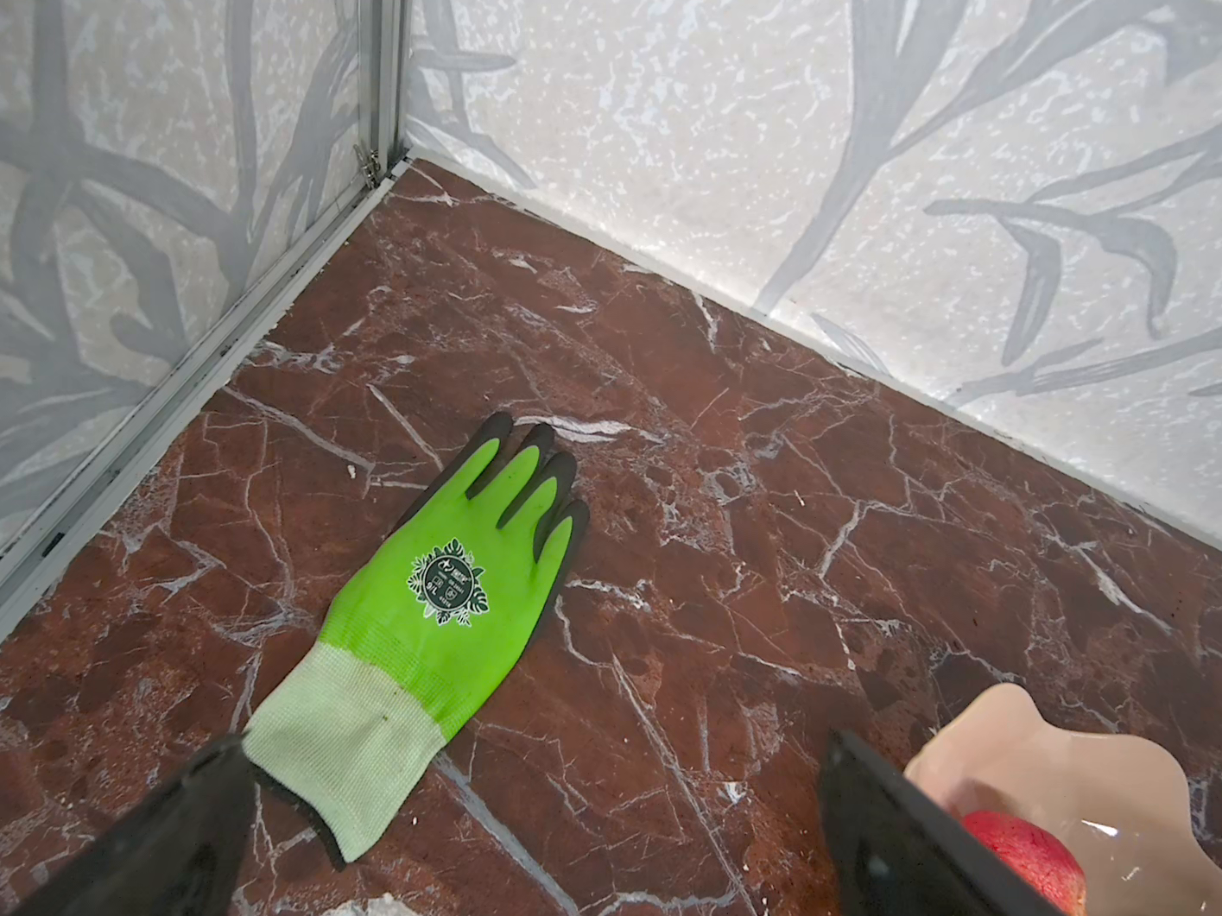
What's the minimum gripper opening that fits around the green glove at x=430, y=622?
94 millimetres
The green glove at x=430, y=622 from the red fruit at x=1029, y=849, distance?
321 millimetres
